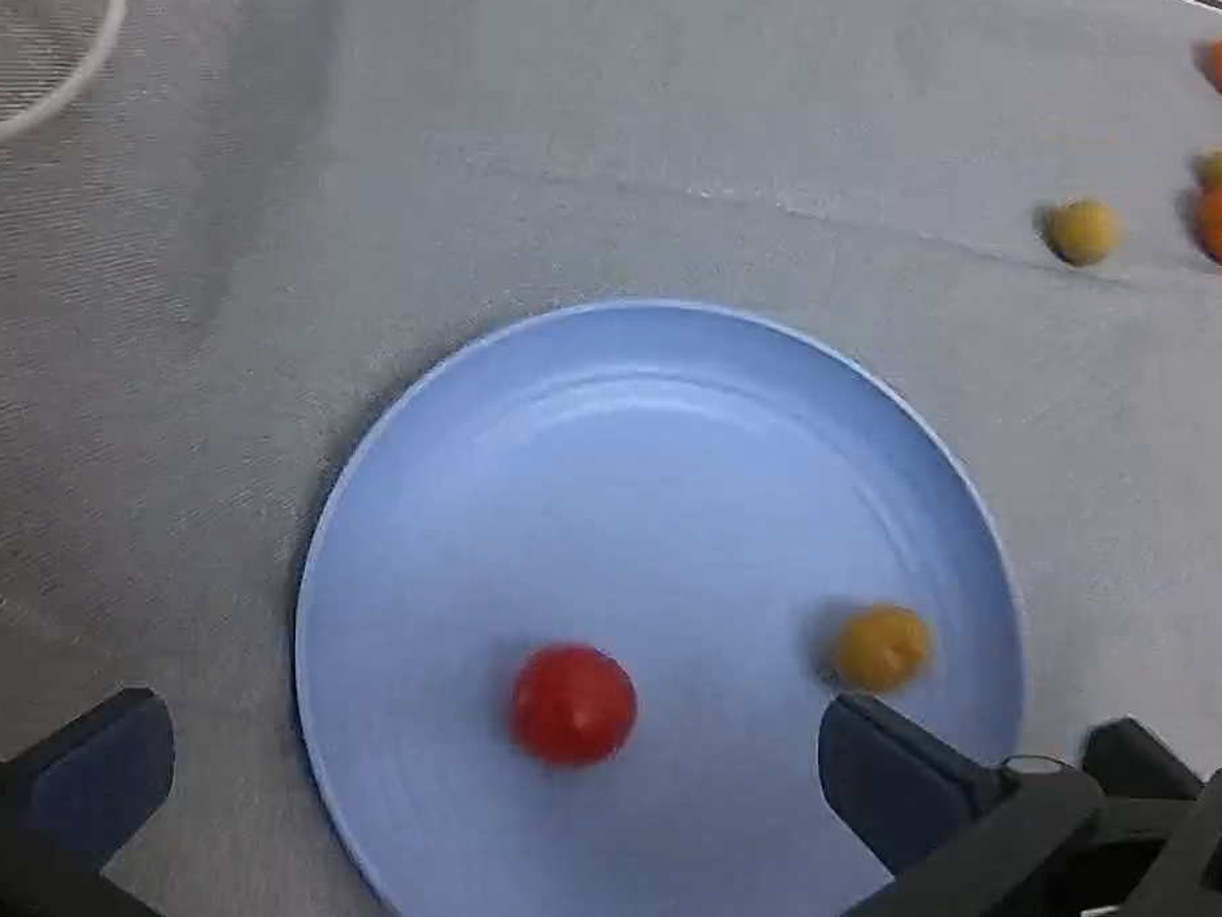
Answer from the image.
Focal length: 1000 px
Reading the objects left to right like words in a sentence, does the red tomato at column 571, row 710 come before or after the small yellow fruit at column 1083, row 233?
before

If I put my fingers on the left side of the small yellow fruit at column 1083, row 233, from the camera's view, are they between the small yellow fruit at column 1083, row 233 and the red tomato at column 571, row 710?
yes

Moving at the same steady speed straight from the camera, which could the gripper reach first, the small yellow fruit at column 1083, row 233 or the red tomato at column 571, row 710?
the red tomato

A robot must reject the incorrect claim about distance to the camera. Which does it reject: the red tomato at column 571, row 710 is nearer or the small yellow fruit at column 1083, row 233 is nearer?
the small yellow fruit is nearer

